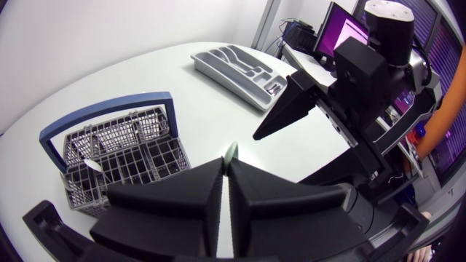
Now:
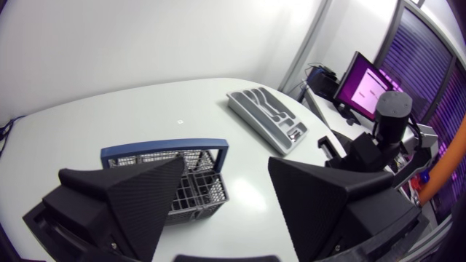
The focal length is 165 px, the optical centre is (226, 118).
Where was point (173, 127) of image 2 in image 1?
hidden
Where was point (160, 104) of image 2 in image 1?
[123, 81]
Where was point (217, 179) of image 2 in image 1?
[175, 145]
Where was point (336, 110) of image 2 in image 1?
[318, 63]
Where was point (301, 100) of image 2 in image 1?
[279, 58]
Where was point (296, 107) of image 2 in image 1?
[272, 61]
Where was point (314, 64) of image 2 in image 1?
[288, 19]
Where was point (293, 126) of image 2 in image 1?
[271, 80]
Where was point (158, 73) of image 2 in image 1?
[118, 51]
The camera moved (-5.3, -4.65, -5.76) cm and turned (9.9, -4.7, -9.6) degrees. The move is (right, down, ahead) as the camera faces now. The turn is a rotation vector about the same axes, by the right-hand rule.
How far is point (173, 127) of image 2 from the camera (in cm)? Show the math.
In image 1: hidden, so can't triangulate
Estimated depth ≈ 54.5 cm
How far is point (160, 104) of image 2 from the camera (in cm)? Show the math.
In image 1: (123, 81)
Lens distortion: too large to triangulate
Estimated depth ≈ 61.3 cm
